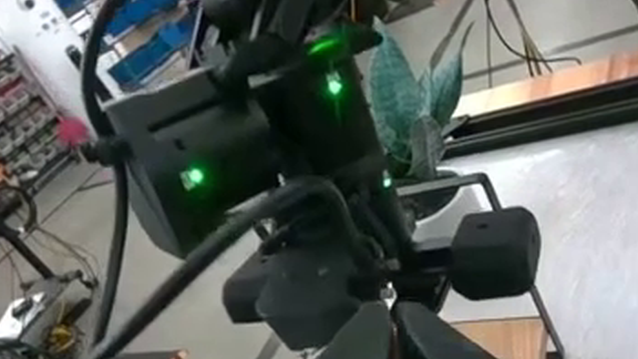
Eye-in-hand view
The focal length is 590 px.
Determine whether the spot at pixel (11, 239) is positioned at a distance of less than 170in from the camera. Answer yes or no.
yes
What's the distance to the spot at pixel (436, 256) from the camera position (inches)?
The spot at pixel (436, 256) sits about 12.1in away.
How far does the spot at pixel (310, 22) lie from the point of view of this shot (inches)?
Depth: 10.8in.
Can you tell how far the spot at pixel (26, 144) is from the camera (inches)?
About 211.3in.
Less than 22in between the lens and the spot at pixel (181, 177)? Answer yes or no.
yes
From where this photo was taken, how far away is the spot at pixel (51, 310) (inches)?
127.0in from the camera.
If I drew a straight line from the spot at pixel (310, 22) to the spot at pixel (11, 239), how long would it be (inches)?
Close to 139.0in.
